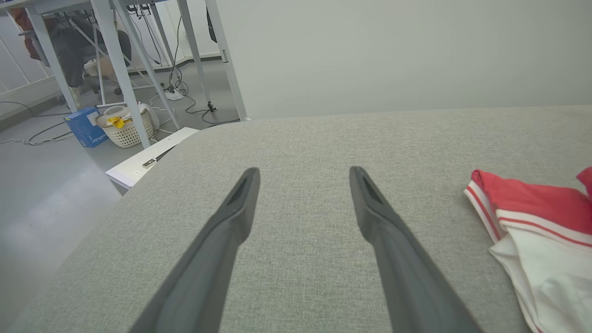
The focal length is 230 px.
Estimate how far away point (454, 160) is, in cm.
25.2
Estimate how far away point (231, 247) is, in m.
0.075
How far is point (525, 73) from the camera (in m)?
0.476
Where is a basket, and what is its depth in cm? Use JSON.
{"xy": [124, 137], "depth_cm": 115.7}
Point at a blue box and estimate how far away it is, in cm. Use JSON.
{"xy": [89, 133], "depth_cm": 124.8}
